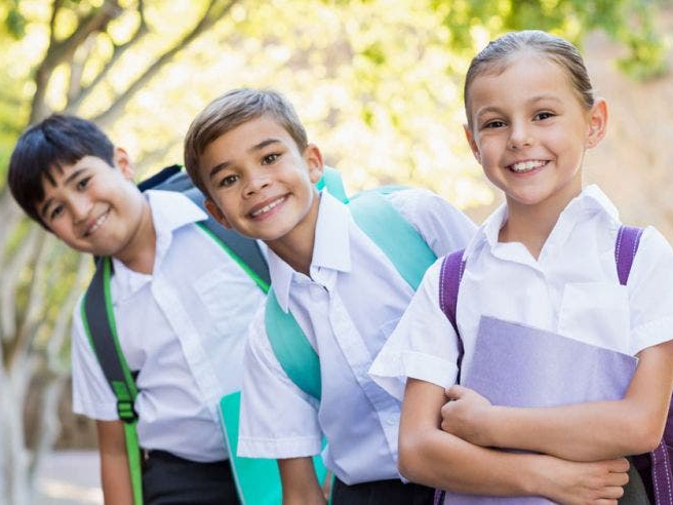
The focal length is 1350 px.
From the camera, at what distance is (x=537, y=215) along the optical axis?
72.4 inches

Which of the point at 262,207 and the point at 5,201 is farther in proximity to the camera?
the point at 5,201

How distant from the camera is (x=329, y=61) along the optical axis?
1320 cm

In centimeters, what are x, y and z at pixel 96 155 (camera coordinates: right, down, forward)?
(-48, -19, 272)

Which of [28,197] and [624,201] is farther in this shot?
[624,201]

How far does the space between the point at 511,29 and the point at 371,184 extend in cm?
593

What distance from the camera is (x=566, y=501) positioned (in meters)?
1.71

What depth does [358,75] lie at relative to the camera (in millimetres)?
9522

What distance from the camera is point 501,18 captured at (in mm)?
7695

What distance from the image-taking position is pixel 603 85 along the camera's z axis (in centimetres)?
2273

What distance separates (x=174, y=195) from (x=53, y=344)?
850 cm

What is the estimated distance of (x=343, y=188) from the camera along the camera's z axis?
2369 millimetres

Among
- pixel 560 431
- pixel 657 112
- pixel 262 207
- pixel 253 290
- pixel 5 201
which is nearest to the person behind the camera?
pixel 560 431

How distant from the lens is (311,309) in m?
2.15

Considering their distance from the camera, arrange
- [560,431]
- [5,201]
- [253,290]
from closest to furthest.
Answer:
[560,431] < [253,290] < [5,201]

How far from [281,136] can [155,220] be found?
573 millimetres

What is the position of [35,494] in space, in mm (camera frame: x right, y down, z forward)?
(-2949, 2366, 13246)

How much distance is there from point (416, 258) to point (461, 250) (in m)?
0.32

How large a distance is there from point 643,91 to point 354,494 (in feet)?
70.3

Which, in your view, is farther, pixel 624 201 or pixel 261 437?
pixel 624 201

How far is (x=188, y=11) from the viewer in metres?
10.3

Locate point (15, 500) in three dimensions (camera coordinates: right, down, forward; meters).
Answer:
(-2.12, 1.64, 8.97)

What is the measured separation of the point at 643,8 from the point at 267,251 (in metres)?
6.75
